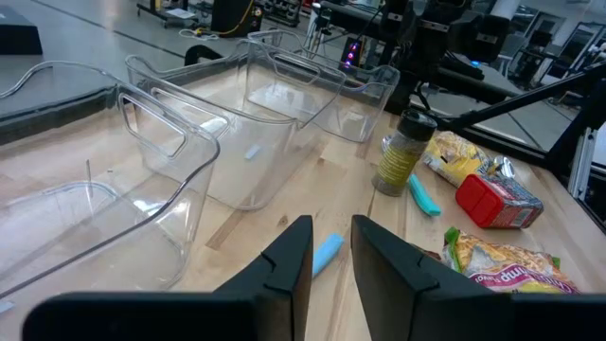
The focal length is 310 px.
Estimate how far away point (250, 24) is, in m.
4.731
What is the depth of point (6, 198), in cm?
24.6
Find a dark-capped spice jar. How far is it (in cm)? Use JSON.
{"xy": [396, 154], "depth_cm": 37.7}
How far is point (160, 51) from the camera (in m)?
3.230
